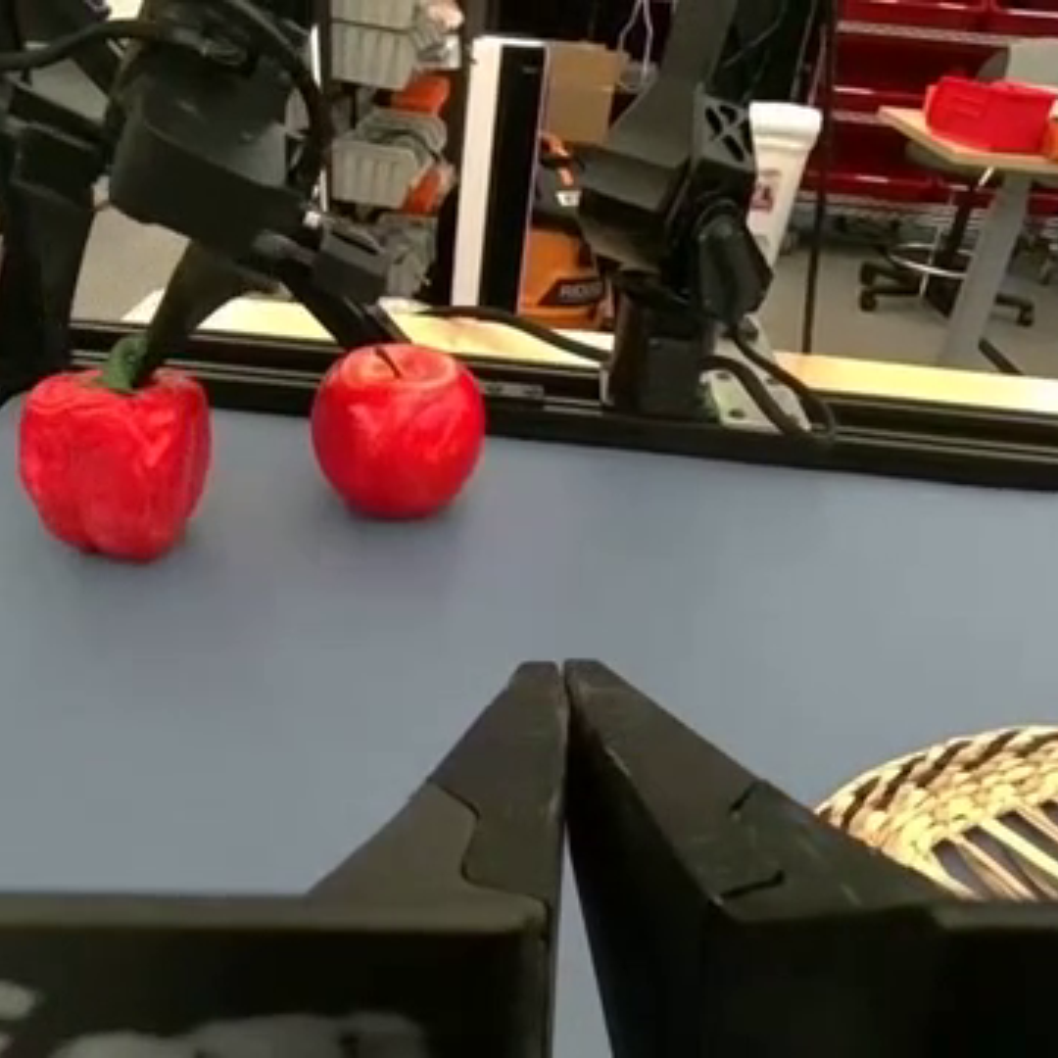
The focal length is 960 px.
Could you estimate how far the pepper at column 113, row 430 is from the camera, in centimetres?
38.3 cm

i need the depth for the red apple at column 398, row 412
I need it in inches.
16.3 in

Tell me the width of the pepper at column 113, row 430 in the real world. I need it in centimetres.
8.3 cm

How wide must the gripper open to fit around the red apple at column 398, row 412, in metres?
0.076 m

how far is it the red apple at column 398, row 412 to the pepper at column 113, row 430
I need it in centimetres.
11.7 cm

